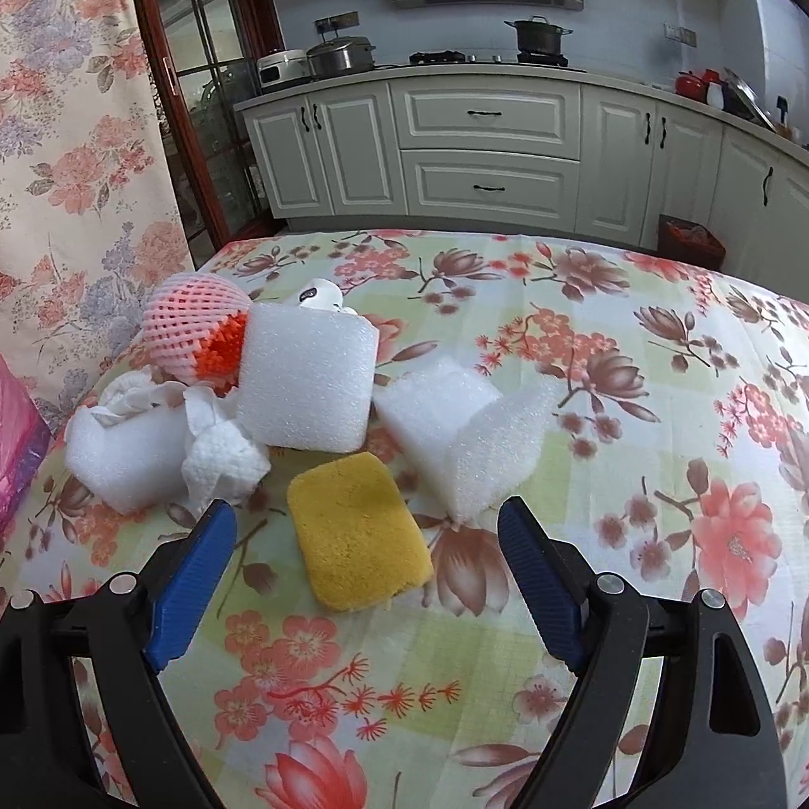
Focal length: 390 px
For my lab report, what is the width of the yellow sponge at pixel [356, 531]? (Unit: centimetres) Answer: 4.9 centimetres
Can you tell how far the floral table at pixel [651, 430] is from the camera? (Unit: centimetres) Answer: 18.8 centimetres
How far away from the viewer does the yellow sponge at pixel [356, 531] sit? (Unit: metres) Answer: 0.154 metres
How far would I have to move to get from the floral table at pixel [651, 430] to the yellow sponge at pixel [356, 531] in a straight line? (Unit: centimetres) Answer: 18.1 centimetres
